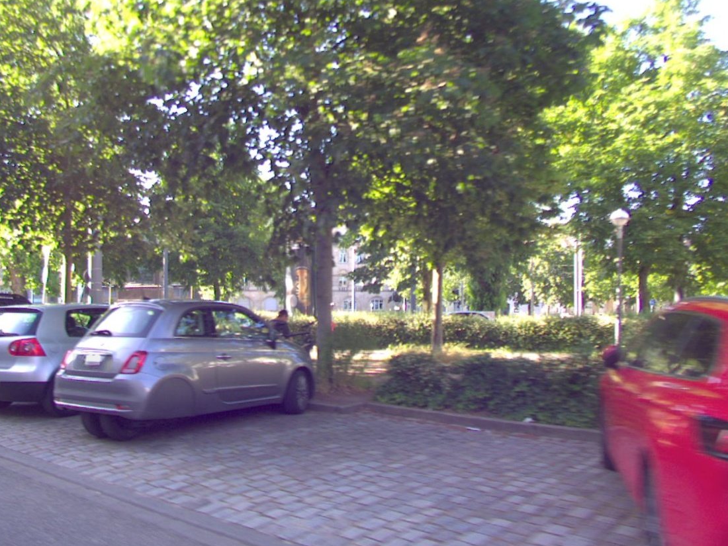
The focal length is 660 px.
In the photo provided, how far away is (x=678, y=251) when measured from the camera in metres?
23.5

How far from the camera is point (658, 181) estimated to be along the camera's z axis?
24.7 metres

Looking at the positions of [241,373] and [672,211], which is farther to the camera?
[672,211]

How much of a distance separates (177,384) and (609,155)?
77.5 ft

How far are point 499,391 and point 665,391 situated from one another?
16.3ft

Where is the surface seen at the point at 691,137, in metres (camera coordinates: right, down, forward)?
(11.22, -4.52, 24.49)

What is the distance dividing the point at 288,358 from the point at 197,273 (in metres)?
35.2

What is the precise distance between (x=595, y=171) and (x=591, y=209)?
342 cm

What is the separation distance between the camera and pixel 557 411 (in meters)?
7.84

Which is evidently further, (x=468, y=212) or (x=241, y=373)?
(x=468, y=212)

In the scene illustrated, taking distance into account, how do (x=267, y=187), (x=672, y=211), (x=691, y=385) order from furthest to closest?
(x=672, y=211) → (x=267, y=187) → (x=691, y=385)

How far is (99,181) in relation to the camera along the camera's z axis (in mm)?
11914

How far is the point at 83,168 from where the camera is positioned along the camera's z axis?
11.9m

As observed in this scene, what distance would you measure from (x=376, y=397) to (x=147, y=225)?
20.8ft

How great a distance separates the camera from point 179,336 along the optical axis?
6961mm

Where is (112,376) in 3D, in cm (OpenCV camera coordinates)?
(-255, 102, 643)

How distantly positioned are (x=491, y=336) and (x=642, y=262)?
24.4 ft

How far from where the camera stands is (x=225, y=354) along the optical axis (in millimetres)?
7367

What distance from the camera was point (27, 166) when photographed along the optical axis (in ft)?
40.0

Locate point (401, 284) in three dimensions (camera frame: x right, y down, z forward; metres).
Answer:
(1.25, 0.41, 23.15)

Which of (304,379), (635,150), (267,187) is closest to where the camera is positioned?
(304,379)

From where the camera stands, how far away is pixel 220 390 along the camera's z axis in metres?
7.25

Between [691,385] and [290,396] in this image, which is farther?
[290,396]
